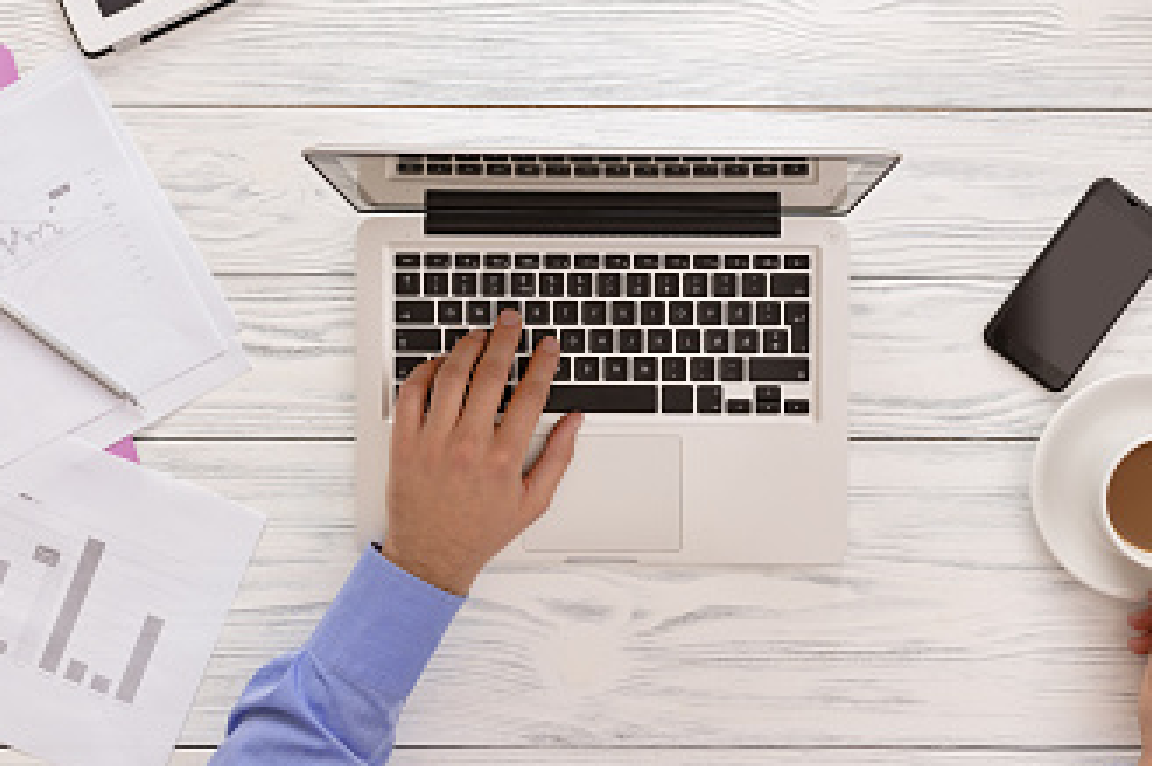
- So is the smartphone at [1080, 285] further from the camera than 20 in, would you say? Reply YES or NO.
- YES
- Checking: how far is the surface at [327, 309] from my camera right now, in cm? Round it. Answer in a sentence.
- Relative to the camera, the surface at [327, 309] sits at a depth of 141 cm.
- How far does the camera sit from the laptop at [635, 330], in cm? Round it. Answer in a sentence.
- Along the camera's viewing axis, the laptop at [635, 330] is 137 cm out.
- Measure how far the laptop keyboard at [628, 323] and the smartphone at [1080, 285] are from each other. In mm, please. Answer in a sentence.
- The actual distance between the laptop keyboard at [628, 323] and the smartphone at [1080, 285] is close to 300 mm.
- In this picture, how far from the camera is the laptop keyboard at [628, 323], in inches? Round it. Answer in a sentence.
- The laptop keyboard at [628, 323] has a depth from the camera of 54 in.
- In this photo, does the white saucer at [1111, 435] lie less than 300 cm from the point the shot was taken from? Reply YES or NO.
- YES
